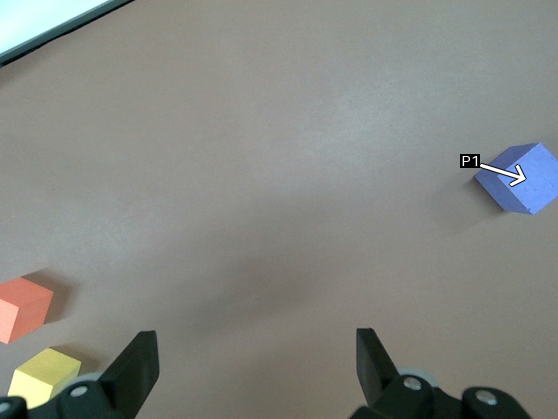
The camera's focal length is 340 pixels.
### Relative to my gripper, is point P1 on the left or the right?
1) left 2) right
2) right

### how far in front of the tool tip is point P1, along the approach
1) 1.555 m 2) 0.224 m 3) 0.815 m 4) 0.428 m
2) 0.224 m

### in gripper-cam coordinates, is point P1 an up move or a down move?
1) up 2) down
1) up

